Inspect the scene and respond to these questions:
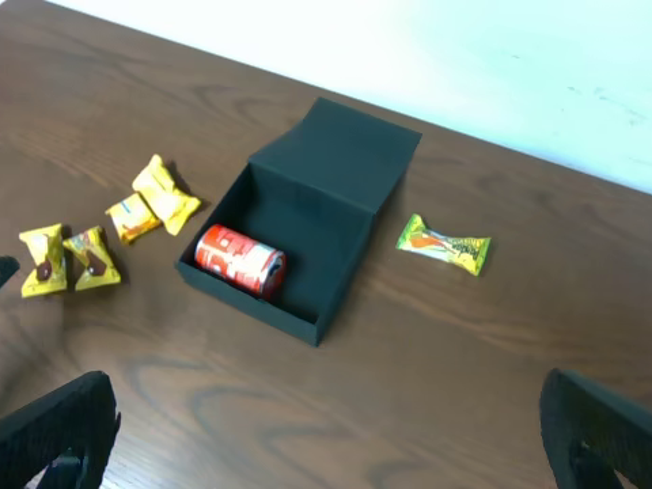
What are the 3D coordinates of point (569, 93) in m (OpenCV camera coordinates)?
(0.363, -0.226, 0.655)

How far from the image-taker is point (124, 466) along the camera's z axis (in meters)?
0.51

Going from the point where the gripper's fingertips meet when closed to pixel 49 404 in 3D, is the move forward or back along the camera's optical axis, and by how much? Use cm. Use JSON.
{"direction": "back", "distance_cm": 1.9}

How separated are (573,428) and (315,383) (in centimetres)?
50.2

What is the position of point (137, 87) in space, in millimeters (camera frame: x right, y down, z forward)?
(-346, -289, 802)

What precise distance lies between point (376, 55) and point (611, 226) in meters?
0.46

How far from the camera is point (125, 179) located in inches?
27.60

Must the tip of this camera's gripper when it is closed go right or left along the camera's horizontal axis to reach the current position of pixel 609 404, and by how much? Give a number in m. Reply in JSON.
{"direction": "right", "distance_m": 0.049}

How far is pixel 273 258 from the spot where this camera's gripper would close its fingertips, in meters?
0.47

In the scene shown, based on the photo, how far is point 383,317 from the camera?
0.60m

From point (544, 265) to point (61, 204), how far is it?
739mm

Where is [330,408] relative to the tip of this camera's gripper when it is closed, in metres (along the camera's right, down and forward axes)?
(0.007, 0.168, 0.450)

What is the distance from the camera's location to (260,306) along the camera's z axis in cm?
53.7

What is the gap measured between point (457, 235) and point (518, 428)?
0.28m

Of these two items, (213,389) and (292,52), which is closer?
(213,389)

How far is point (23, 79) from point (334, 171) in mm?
629

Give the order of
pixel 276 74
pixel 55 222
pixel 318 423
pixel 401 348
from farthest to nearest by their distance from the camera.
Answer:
pixel 276 74
pixel 55 222
pixel 401 348
pixel 318 423

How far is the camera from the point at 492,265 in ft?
2.13

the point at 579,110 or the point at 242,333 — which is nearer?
the point at 242,333

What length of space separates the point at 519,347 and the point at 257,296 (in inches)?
13.97

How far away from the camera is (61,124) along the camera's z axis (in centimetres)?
75.4

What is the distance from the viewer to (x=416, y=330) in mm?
597

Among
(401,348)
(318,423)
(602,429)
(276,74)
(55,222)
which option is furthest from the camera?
(276,74)

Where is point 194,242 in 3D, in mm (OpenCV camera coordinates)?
(-169, -3, 566)

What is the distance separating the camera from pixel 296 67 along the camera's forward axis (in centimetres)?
81.6

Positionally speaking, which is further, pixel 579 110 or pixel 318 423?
pixel 579 110

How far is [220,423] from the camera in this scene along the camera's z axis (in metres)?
0.53
